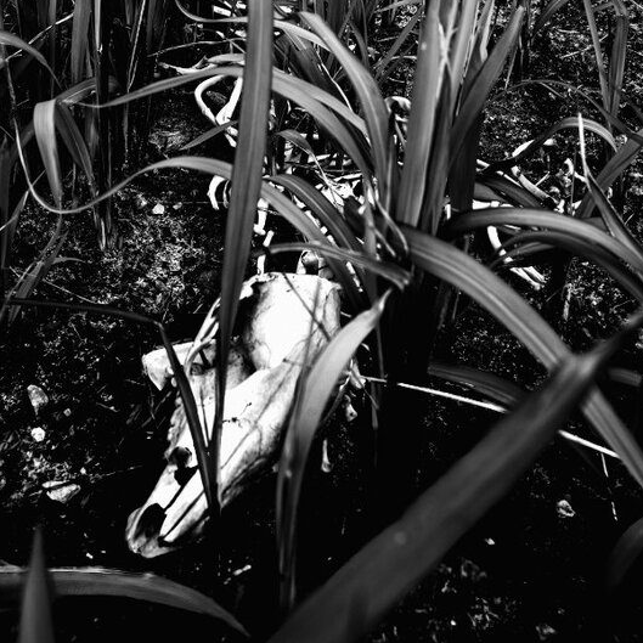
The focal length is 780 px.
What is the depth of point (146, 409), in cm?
103.6
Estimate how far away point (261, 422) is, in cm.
95.9
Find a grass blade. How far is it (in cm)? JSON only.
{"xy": [548, 355], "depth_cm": 69.1}
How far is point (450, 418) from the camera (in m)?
1.03
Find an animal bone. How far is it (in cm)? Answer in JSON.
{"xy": [248, 401], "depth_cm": 98.4}
